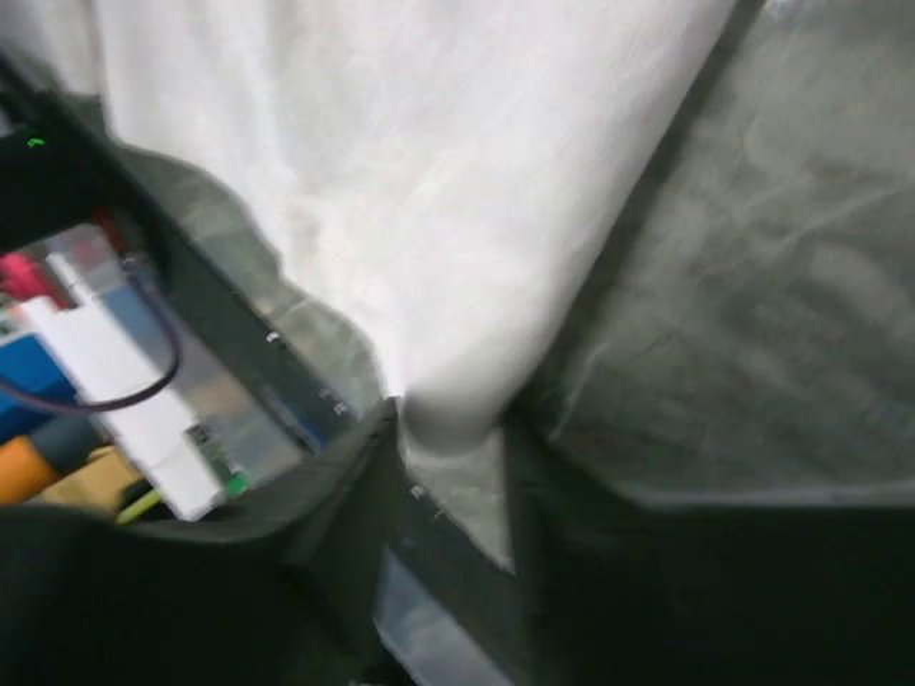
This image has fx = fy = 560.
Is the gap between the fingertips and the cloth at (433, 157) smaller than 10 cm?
yep
